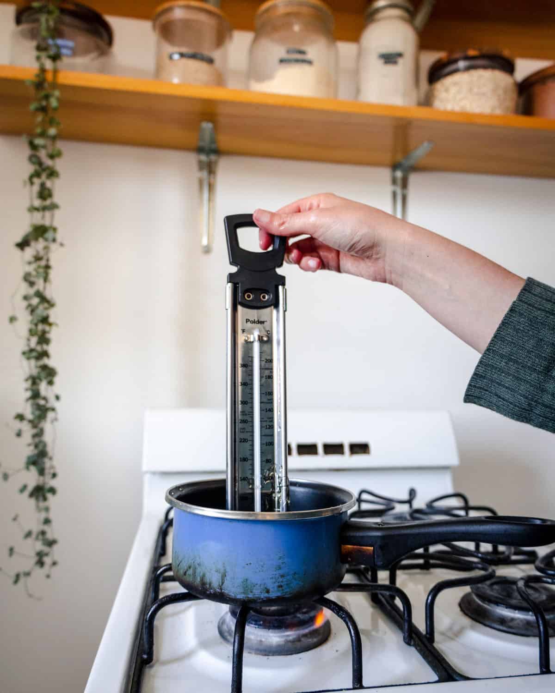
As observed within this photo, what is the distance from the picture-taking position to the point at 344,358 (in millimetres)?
1321

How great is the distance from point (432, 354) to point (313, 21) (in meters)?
0.75

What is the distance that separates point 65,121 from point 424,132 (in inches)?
28.2

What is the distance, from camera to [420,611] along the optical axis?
2.05ft

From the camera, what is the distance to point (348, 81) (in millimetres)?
1354

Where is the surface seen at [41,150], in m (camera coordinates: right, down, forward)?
(-0.50, -0.41, 1.21)

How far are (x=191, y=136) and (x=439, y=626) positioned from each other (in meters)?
1.01

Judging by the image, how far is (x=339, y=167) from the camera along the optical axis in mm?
1350

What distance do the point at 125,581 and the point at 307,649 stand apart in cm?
22

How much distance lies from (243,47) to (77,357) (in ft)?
2.60

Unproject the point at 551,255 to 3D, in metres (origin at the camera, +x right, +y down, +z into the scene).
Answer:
(0.68, -0.23, 1.44)

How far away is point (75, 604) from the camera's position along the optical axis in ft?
3.85

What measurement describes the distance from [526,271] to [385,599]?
41.5 inches

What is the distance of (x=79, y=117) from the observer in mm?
1122

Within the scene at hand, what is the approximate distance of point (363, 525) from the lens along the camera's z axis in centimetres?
49

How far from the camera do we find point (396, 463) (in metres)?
1.05

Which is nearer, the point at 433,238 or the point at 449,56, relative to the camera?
the point at 433,238

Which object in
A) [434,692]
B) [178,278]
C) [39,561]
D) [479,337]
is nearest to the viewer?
[434,692]

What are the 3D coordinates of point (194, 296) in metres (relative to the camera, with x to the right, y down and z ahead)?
(-0.18, -0.11, 1.27)

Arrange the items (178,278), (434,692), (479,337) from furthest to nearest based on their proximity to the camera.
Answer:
(178,278) > (479,337) > (434,692)

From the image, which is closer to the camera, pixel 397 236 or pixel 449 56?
pixel 397 236

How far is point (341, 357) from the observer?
52.0 inches

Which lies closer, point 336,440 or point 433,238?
point 433,238
